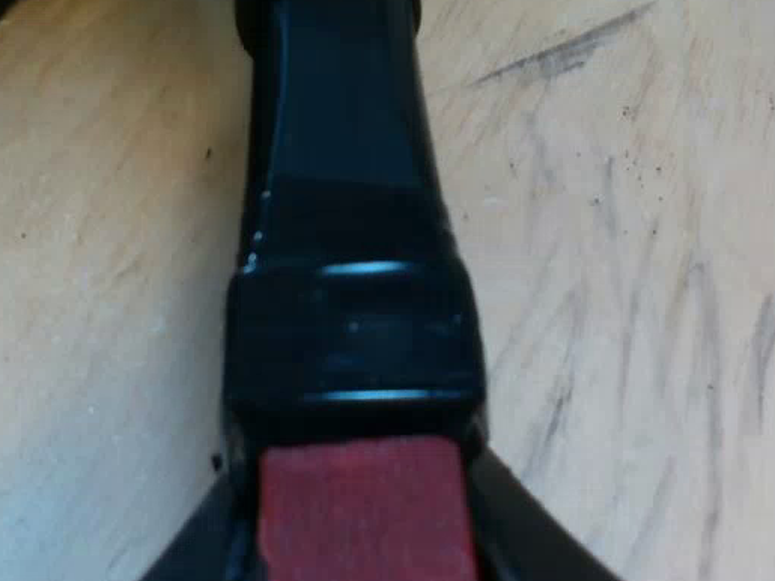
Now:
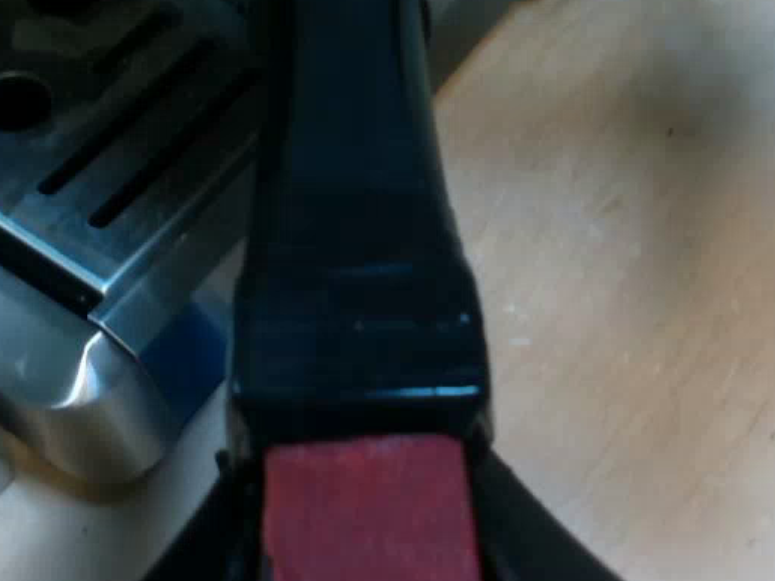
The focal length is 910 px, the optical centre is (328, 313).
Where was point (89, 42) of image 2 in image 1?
out of view
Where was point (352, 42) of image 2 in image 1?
moved
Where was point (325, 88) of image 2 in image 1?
moved
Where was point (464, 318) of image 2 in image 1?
on the gripper
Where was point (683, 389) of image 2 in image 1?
hidden
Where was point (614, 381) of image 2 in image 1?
[122, 518]
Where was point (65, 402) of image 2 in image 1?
out of view
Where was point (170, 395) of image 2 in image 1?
out of view
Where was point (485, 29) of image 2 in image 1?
out of view
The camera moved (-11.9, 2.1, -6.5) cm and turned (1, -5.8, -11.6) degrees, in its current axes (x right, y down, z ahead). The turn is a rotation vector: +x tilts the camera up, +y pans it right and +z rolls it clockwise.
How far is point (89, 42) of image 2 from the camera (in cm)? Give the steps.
In image 1: out of view, so can't triangulate
Estimated depth ≈ 24.7 cm
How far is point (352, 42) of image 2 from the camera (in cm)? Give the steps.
In image 1: it moved, so can't triangulate
Estimated depth ≈ 11.3 cm
